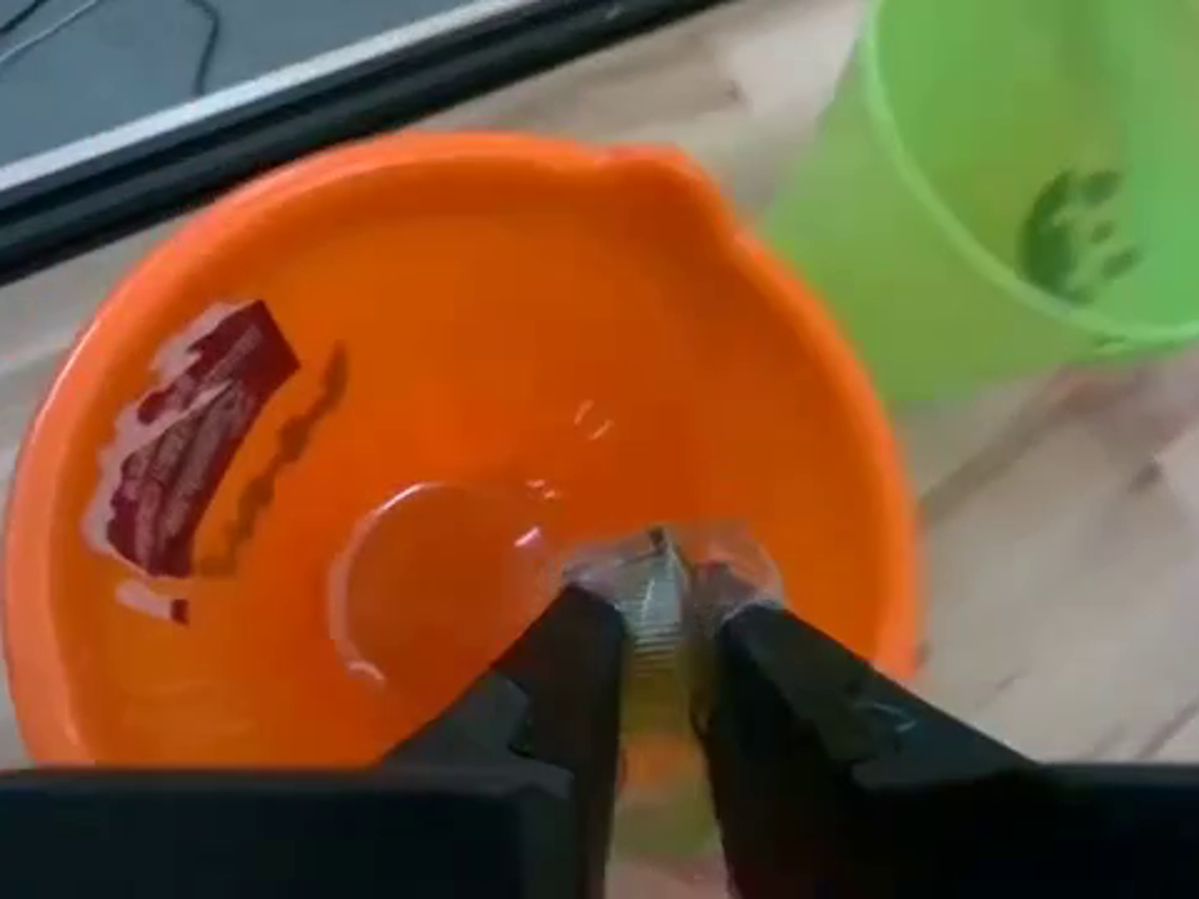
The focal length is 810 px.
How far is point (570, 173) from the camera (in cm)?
17.0
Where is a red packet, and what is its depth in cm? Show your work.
Pixel: (188, 438)
Opposite edges: (119, 558), (256, 300)
Apparent size = √((256 - 119)² + (558 - 300)²) = 292 px
Actual size ≈ 5.8 cm
Distance from the camera = focal length · actual size / apparent size = 810 · 5.8 / 292 = 16.1 cm
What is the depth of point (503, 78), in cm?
32.4
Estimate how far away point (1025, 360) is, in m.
0.240
